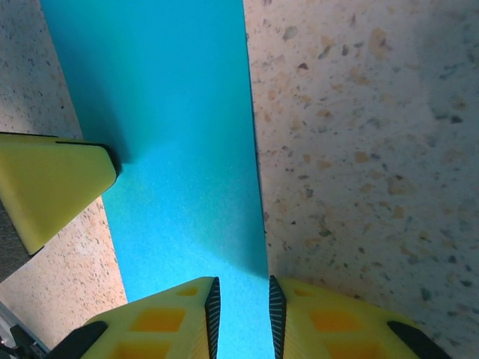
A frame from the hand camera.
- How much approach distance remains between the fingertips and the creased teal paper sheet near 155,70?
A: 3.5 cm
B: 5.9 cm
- A: 3.5 cm
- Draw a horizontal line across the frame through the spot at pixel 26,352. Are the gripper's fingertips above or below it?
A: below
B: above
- B: above
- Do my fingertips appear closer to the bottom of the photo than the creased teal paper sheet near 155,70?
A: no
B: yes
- B: yes
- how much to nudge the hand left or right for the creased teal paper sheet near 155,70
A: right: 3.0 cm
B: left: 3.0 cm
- B: left: 3.0 cm
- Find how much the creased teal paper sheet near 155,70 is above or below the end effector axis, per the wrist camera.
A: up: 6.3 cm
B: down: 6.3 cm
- A: up: 6.3 cm
